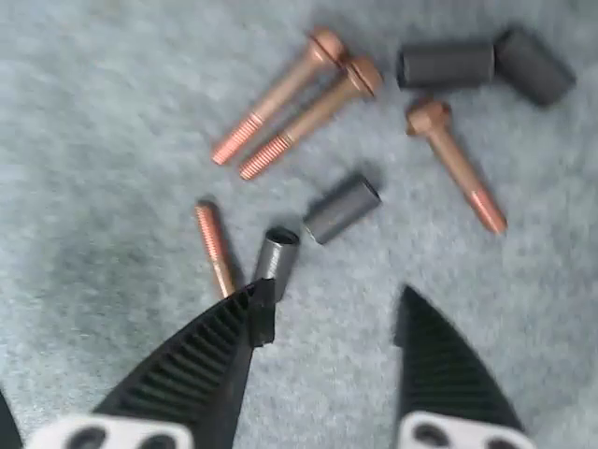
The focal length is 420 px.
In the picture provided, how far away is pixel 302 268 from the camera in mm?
218

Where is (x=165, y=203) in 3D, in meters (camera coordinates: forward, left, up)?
(0.207, 0.070, 0.010)

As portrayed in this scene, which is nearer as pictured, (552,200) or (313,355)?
(552,200)

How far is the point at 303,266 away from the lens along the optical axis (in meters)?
0.22

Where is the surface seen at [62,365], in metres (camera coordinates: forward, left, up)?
(0.248, 0.144, -0.082)

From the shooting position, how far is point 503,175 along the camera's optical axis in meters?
0.20

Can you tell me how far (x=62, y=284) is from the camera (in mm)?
227

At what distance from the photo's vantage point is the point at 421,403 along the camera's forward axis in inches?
3.20

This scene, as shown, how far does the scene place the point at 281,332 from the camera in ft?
0.77

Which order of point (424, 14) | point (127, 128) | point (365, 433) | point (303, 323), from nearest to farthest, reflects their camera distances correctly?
point (424, 14) < point (127, 128) < point (303, 323) < point (365, 433)

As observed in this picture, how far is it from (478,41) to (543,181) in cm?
7.4

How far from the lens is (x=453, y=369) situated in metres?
0.09

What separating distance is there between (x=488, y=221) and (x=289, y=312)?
0.364 ft

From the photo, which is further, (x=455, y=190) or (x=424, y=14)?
(x=455, y=190)

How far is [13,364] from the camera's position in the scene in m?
0.25

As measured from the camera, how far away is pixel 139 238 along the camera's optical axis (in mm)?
215

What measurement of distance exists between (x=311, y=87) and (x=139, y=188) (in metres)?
0.10

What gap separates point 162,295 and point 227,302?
4.89 inches

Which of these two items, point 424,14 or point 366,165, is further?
point 366,165

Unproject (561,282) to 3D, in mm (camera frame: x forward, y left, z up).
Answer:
(216, -129, -29)

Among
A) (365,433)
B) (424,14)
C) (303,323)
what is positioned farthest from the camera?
(365,433)

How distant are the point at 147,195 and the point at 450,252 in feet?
0.50

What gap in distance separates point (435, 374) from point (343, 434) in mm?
200
